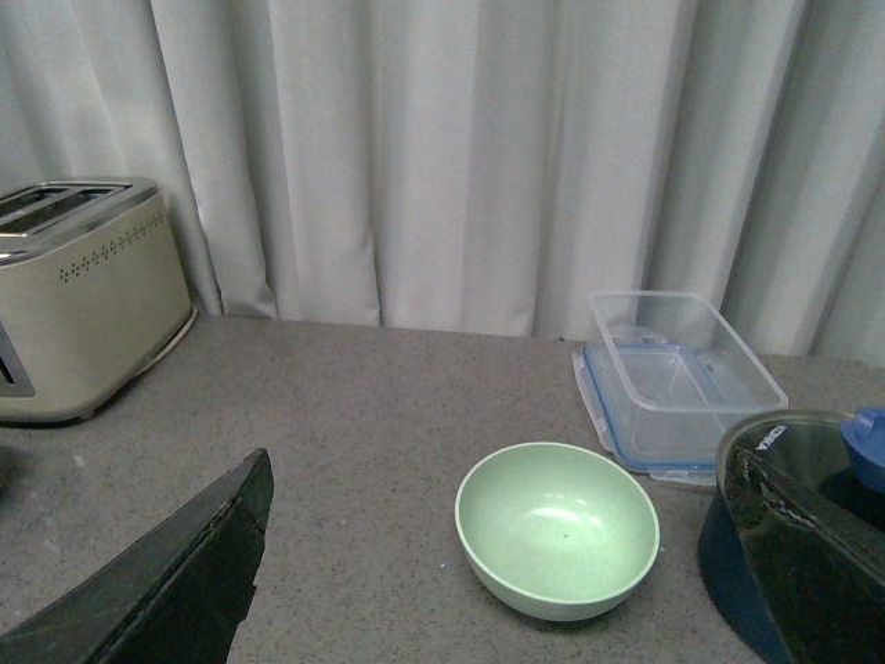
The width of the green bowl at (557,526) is 13.5 centimetres.
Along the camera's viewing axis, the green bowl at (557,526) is 42.0 centimetres out.
